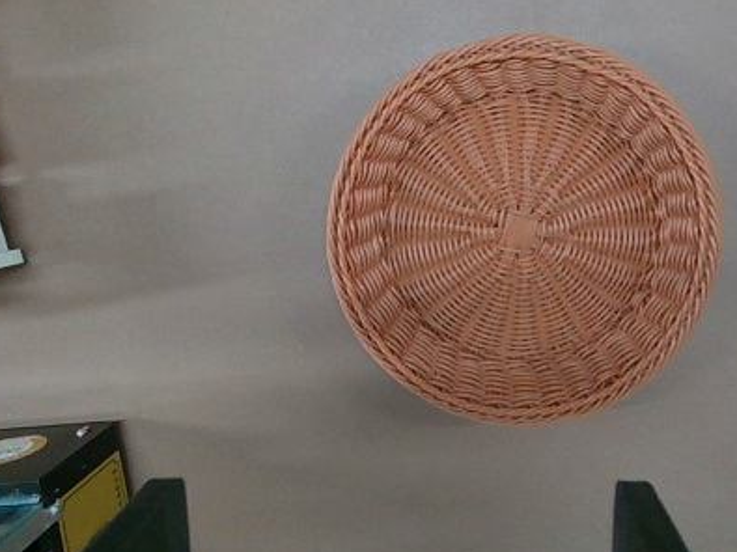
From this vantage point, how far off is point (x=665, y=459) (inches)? 23.6
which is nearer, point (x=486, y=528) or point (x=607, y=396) point (x=607, y=396)
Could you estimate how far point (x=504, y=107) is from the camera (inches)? 21.8
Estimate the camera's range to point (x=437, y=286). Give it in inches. 23.3
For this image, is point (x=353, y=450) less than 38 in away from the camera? Yes
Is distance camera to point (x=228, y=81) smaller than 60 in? Yes
